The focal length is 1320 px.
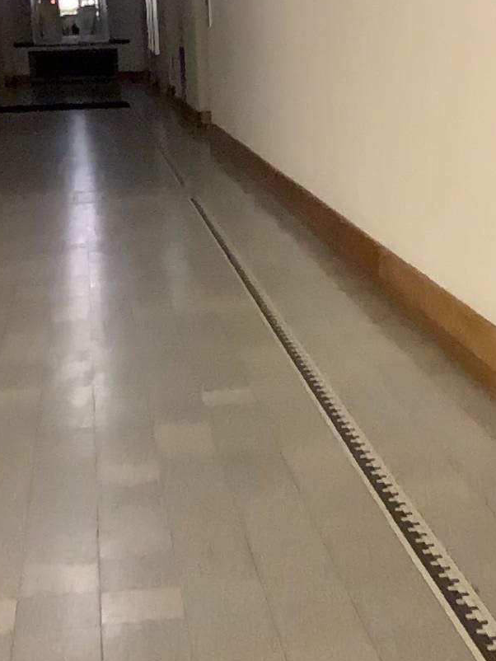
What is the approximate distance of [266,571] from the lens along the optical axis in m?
3.31

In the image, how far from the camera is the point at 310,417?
4.52 meters

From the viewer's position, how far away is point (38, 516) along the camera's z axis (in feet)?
12.2

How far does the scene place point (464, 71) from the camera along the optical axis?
16.6ft

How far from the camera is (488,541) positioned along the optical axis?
3.42 m

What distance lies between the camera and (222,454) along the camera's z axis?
4.19 metres

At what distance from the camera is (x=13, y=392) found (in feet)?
16.2
